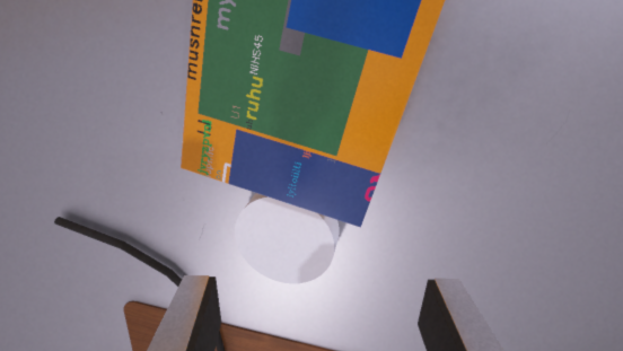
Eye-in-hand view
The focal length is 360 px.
1. Any idea how far the box at 304,81 is from the cap at 286,239 in inches? Answer in a sentence.
A straight line from the box at 304,81 to the cap at 286,239 would be 3.9 inches long.
2. Tell me the distance from the viewpoint to the point at 407,294. Report lengths in inches. Answer in a sentence.
Along the camera's viewing axis, the point at 407,294 is 8.6 inches out.
3. how far the point at 58,143 from the point at 597,123
Report lengths in inches. Answer in a sentence.
Taking depth into account, the point at 58,143 and the point at 597,123 are 11.6 inches apart.
4. What is the distance between the point at 164,76 and the point at 147,201, measured point to point in inches? Answer in a sentence.
Measured point to point, the point at 164,76 and the point at 147,201 are 3.4 inches apart.
5. Along the viewing direction, how far away is the cap at 286,239 in inches? Answer in a sentence.
The cap at 286,239 has a depth from the camera of 7.9 inches.
6. The point at 147,201 or the box at 304,81, which one's closer? Answer in a sentence.
Between the box at 304,81 and the point at 147,201, the one more in the foreground is the box at 304,81.
7. What distance separates the point at 164,76 from the camera in inches? Answer in a sentence.
In camera coordinates, the point at 164,76 has a depth of 7.7 inches.
